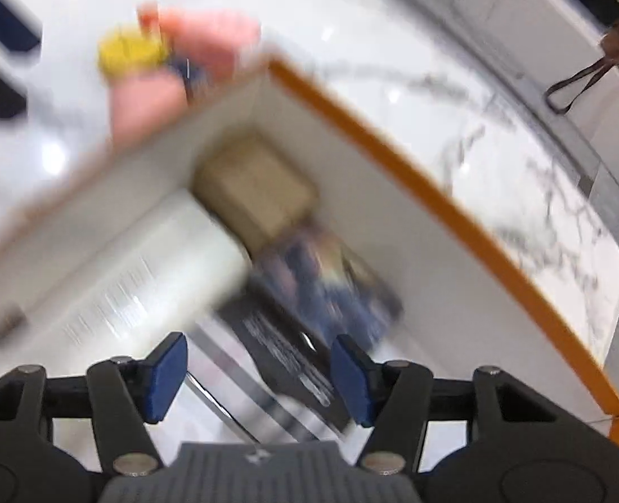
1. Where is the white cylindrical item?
It is inside the box, next to the brown block.
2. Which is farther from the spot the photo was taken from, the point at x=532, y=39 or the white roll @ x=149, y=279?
The point at x=532, y=39, it's more distant.
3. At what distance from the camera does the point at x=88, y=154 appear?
I'd say 10.1 inches.
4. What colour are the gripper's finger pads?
Dark blue
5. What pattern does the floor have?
Marbled
